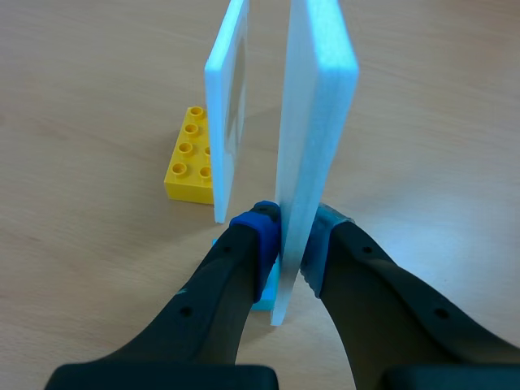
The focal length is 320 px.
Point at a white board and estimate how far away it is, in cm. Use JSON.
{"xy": [320, 81], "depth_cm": 5.5}
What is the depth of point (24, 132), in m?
0.209
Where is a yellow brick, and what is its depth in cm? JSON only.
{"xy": [188, 183], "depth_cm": 18.0}
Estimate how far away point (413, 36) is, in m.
0.311
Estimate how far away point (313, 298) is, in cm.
17.3
